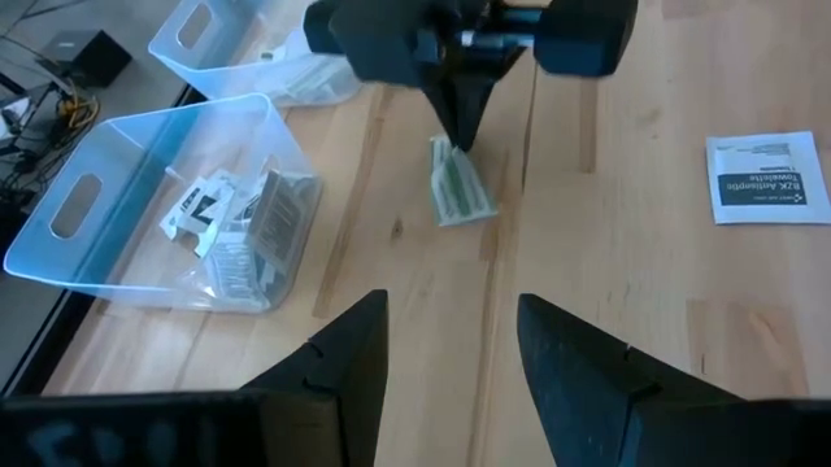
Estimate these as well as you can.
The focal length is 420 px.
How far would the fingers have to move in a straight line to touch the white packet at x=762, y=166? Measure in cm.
22.1
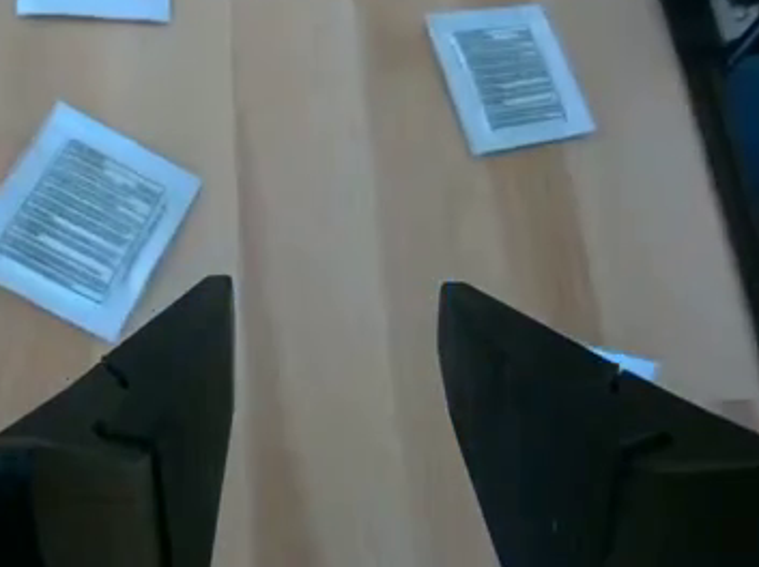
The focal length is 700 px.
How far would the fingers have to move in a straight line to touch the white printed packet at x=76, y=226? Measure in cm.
12.0
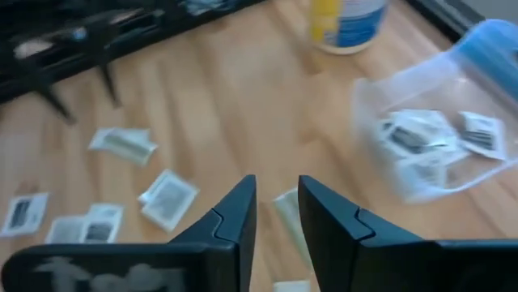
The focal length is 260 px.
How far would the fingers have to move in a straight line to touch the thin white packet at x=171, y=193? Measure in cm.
25.5
